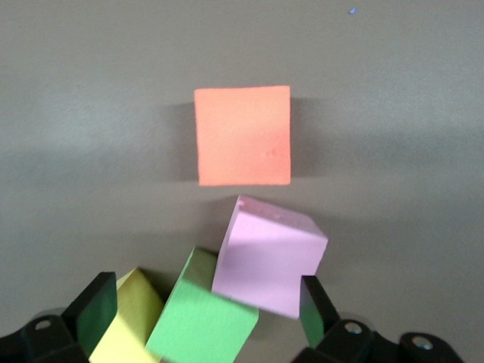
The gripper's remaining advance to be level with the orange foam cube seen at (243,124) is 44 millimeters.
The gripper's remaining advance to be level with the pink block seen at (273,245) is 43 millimeters.
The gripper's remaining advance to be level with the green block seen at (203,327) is 48 millimeters.
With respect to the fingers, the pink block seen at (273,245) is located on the right.
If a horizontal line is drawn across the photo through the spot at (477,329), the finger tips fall above it.
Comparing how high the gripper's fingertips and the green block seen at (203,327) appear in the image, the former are higher.
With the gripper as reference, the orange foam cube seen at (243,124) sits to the right.
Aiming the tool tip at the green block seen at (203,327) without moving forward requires 7 millimeters to the left and 50 millimeters down.
